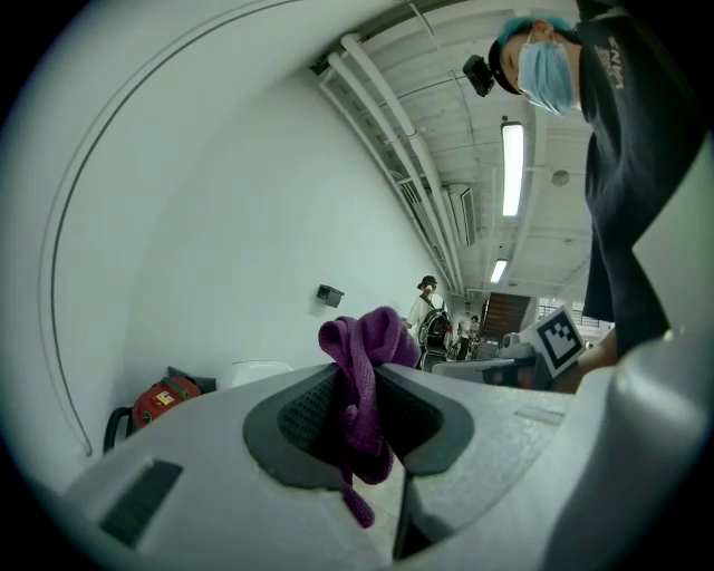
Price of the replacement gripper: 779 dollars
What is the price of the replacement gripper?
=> The replacement gripper costs 779 dollars.
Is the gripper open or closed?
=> Closed on a purple cloth
Is the surface at 449,269 less than 20 feet out from the lens? Return a boolean.
=> True
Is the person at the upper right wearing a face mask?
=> Yes, the person at the upper right is wearing a face mask.
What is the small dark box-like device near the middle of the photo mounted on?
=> The small dark device is mounted on the white wall.
What is the distance between the camera and the surface at 318,244, in feet?
=> 4.0
Camera-to-surface at 402,223 range, in feet?
=> 7.3
Farther one, the surface at 465,210 or the purple cloth located at 363,346?
=> surface at 465,210
